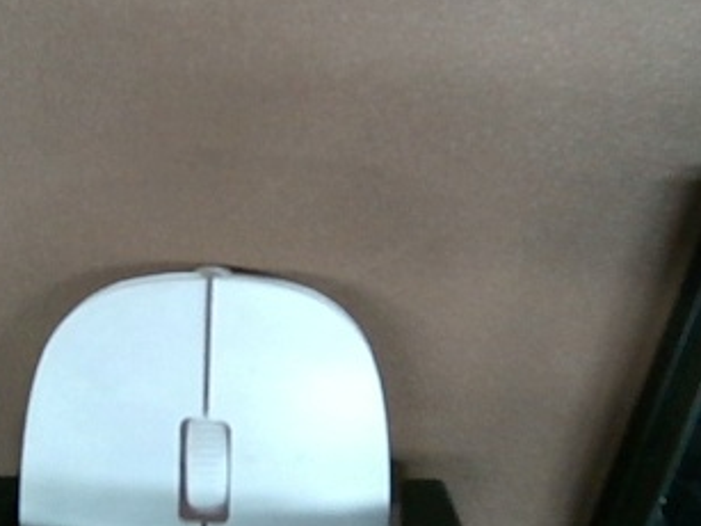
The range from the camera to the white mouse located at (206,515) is 132 mm.
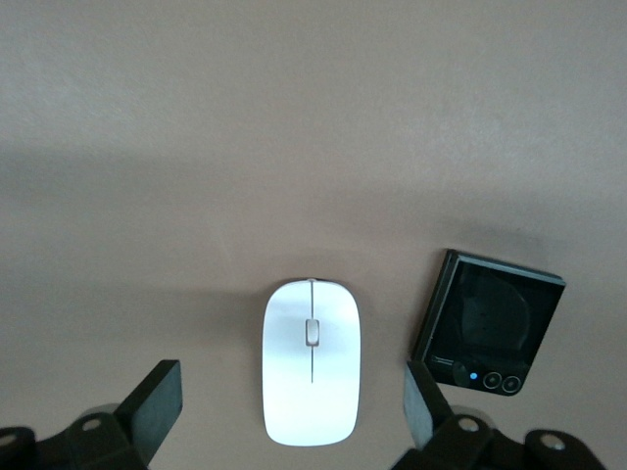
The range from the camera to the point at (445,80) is 212 mm.
